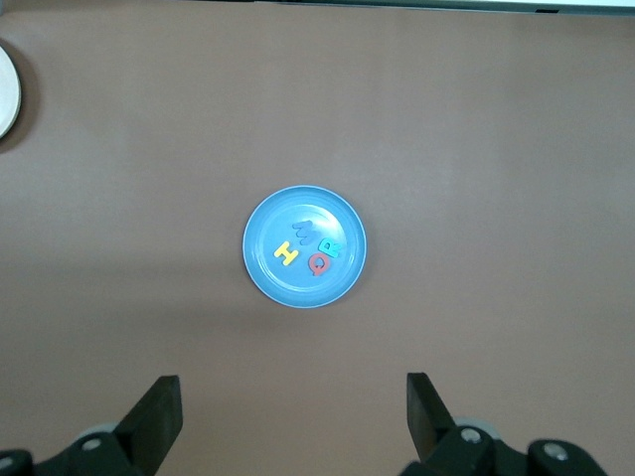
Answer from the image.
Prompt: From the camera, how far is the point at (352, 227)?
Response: 62.8 cm or so.

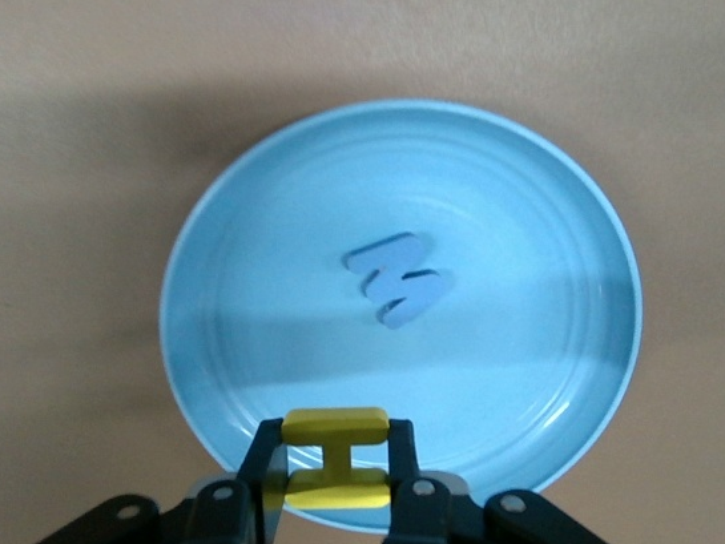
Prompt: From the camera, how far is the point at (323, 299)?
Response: 22.8 cm or so.

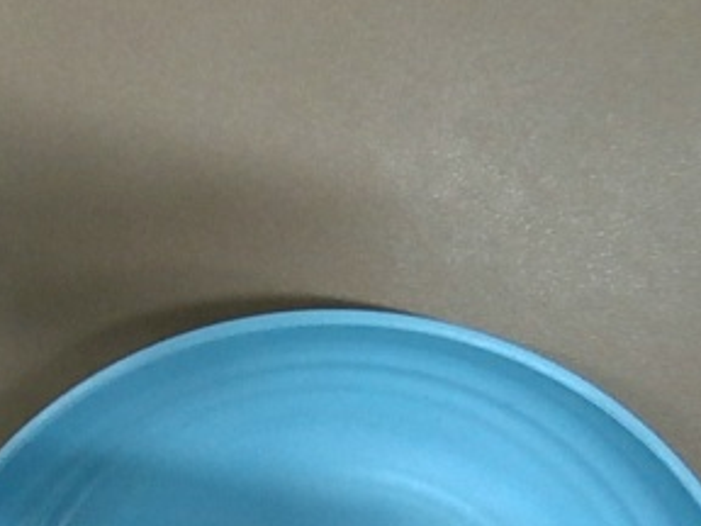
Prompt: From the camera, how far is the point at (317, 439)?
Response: 21.5 cm or so.

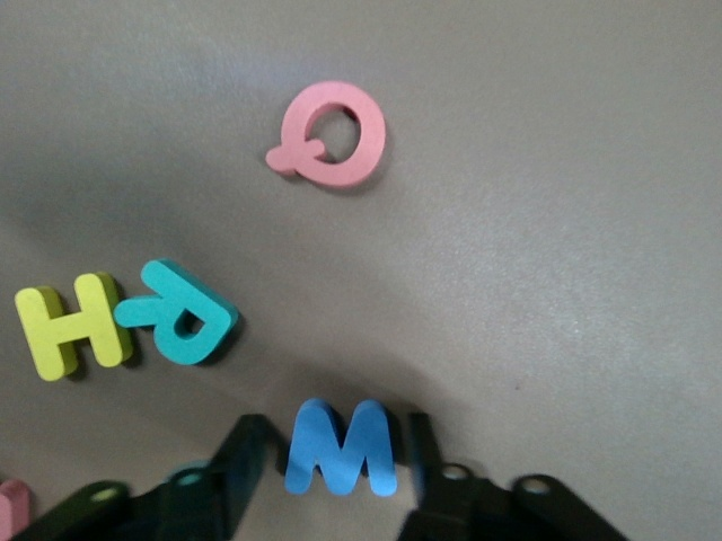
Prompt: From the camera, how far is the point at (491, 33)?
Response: 14.2 cm or so.

